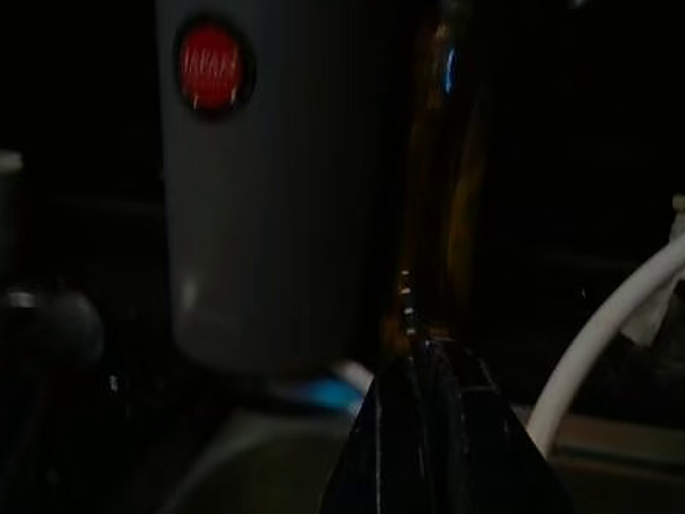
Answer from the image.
Q1. Is the point at (448, 365) less than 6 inches out from the lens? True or false?
A1. true

Q2. Of the point at (246, 494) and the point at (13, 163), which has the smaller depth? Tell me briefly.
A2. The point at (246, 494), it seems.

Q3. How far is the point at (345, 174) from where the picture was taken? Answer in inches. Round it. Tell me briefly.
A3. Somewhere near 13 inches.

Q4. How far is the point at (308, 171) from me, looking through this camera? Answer in inches. Round it. Answer in a sentence.
A4. It's 12 inches away.

Q5. Camera-to-point at (257, 129) range? Answer in inches. Round it. Answer in a sentence.
A5. I'd estimate 12 inches.

Q6. Tell me how far into the scene the point at (358, 142) sits, measured from the camera. Answer in inches. Round it. Tell me briefly.
A6. Maybe 12 inches.

